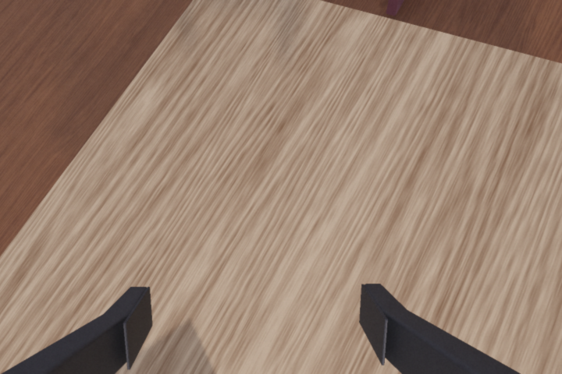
What's the left/right, up/down, in/out move that gets the jaws onto the point at [277, 202]? In centimetres, please. Number only. Count left and down and forward as positive.
=> -1.7, 0.0, 15.0
is the point at [154, 71] left of the jaws
Write 1 for yes and 0 for no.
=> 1
what sideways move puts the gripper in line with the point at [435, 39]? In centimetres, please. Number only. Count left as positive.
=> -15.8
How far past the fingertips, in the pointing direction, is the point at [435, 39]? In centimetres, please. Number only.
=> 19.5
What is the up/down distance the TCP must travel in the tool frame to align with the point at [435, 39]? In centimetres, please. Number only. Use signs: + is down.
=> -13.5
